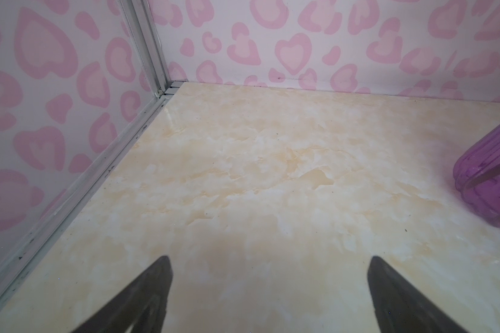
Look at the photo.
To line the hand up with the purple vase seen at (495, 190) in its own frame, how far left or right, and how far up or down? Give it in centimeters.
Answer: In gripper coordinates, pointing the fingers straight at the purple vase seen at (495, 190) calls for a shift of 23.3cm to the right and 3.6cm down.
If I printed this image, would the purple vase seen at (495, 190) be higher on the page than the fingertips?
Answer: Yes.
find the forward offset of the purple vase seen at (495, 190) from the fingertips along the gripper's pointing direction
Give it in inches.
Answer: Looks like 4.0in.
